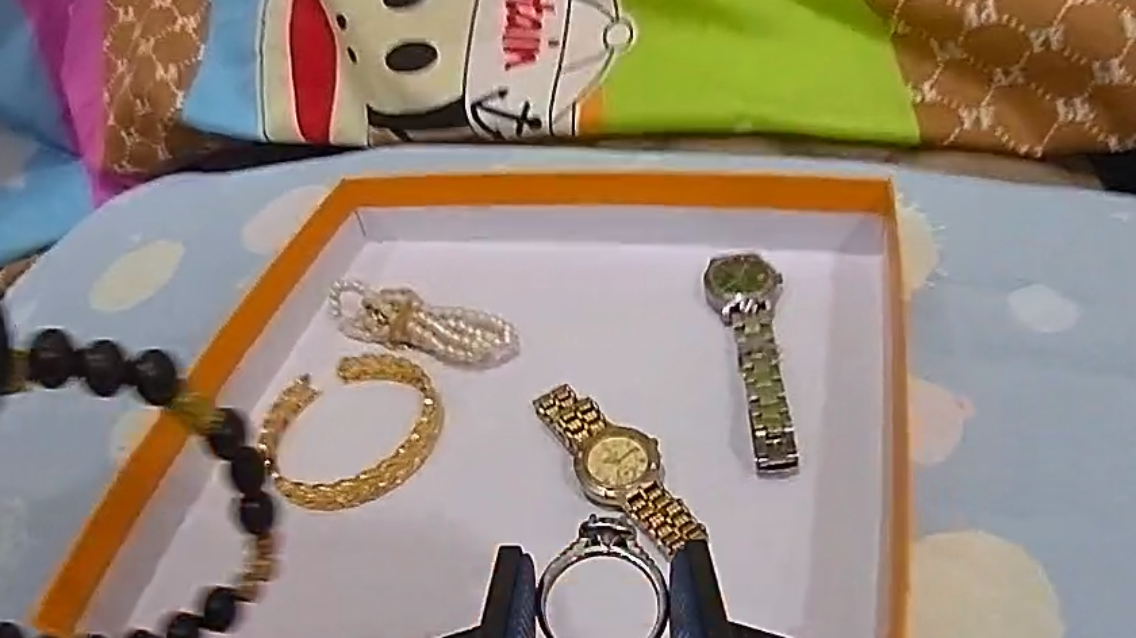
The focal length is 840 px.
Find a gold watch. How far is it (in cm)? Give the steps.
Location: (617, 462)
Endpoints: (583, 490), (658, 446)
Span in pixels = √((658 - 583)² + (490 - 446)²) = 87 px
True span ≈ 2.3 cm
Distance from the camera = focal length × true span / span in pixels = 840 × 2.3 / 87 = 22.2 cm
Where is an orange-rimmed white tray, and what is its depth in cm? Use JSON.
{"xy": [595, 261], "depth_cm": 29.9}
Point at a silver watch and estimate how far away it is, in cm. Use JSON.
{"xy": [737, 285], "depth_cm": 26.6}
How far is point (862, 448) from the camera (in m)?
0.222
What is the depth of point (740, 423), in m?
0.235
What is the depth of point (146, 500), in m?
0.220
